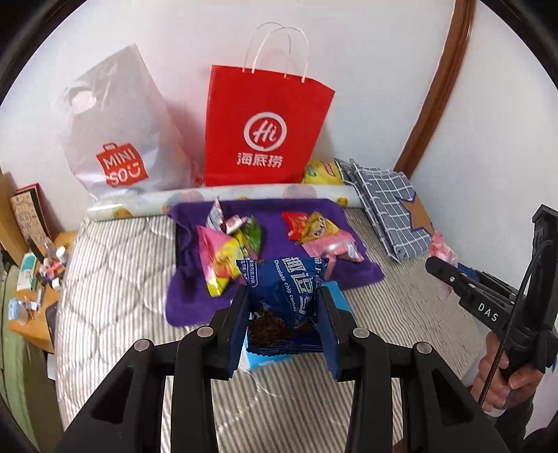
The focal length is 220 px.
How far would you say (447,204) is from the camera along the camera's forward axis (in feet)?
1.851

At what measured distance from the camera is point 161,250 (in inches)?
12.99

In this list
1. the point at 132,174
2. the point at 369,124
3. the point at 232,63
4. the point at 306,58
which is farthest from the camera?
the point at 369,124

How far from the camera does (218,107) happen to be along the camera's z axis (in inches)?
12.41

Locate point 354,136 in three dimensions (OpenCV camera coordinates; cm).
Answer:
(22.2, -31.2, 58.7)

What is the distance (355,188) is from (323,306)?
1.637 ft

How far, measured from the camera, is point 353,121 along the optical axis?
1.778 ft

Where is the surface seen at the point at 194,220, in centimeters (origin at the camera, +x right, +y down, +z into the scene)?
(-16.5, -3.1, 37.6)

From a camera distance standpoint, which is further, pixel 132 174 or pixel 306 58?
pixel 306 58

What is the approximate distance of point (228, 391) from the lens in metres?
0.213

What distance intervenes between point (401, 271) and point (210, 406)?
489mm

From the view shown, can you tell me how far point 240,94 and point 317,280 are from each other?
345 mm

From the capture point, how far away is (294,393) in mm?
228

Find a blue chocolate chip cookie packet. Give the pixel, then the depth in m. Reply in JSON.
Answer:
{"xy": [284, 289], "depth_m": 0.108}

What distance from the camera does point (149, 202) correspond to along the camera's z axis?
1.121 ft

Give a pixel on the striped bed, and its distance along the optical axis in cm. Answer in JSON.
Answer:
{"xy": [115, 278], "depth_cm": 26.6}

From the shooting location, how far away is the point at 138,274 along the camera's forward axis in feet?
0.938

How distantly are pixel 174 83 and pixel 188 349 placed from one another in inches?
19.73

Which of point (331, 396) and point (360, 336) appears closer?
point (360, 336)
